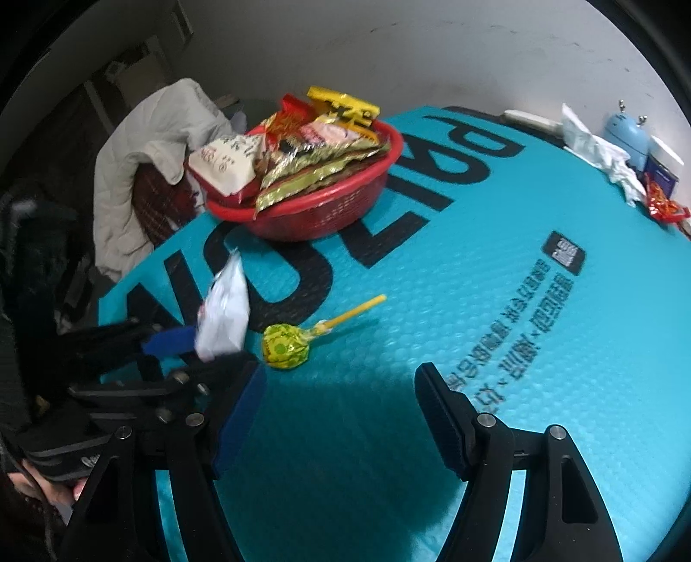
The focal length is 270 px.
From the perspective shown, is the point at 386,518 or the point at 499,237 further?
the point at 499,237

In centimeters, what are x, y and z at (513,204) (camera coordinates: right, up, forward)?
(16.0, 8.4, 19.7)

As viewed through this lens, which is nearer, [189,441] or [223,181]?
[189,441]

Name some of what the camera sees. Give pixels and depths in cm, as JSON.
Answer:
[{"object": "red basket", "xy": [341, 212], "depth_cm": 18.5}, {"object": "teal mat", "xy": [497, 346], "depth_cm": 13.4}, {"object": "lollipop", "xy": [287, 340], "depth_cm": 14.2}]

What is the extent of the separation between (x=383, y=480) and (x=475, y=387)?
0.07 meters

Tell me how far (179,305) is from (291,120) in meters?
0.20

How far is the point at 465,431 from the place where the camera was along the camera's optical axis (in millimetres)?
68

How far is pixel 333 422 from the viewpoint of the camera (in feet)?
0.43

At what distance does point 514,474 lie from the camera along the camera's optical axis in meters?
0.09

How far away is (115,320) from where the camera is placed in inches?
8.35

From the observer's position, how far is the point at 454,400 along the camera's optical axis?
84 mm

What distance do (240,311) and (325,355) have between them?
0.183 ft

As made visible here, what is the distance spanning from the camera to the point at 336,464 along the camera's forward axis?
0.12 meters

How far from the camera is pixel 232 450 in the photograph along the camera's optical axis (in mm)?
72

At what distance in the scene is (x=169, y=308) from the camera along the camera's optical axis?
0.680ft

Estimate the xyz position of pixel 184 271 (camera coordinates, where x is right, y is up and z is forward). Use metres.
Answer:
(-0.154, 0.024, 0.232)

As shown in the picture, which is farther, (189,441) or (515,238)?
(515,238)

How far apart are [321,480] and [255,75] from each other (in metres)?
1.39
